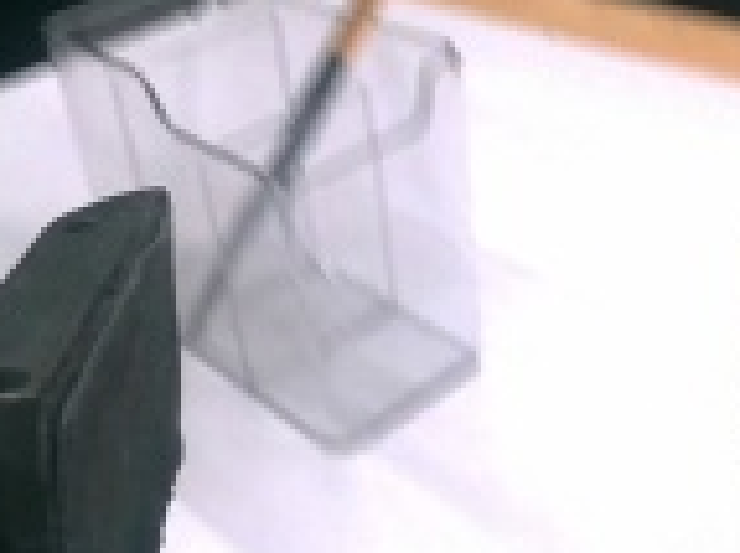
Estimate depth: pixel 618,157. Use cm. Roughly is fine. 45 cm
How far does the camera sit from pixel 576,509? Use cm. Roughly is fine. 29 cm
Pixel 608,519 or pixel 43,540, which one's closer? pixel 43,540
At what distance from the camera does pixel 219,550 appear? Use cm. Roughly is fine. 29 cm
